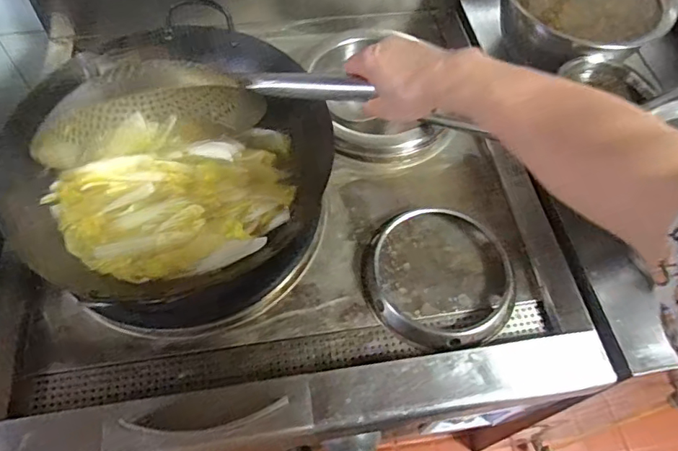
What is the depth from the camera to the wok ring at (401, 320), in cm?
74.9
